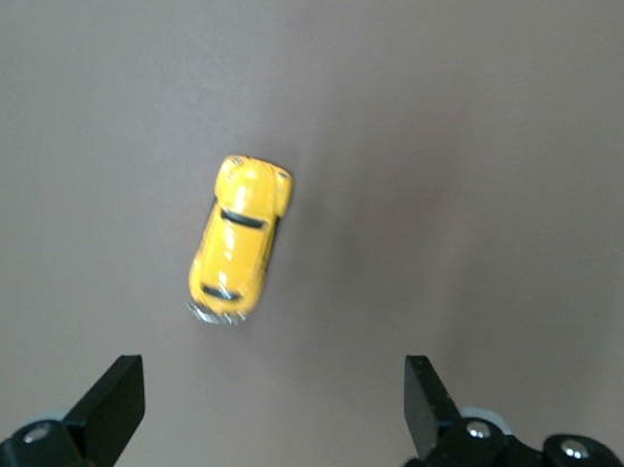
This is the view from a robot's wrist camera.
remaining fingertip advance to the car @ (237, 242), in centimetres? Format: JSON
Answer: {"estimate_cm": 11.5}
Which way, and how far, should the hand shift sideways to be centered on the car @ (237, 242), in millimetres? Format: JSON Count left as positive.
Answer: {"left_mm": 31}
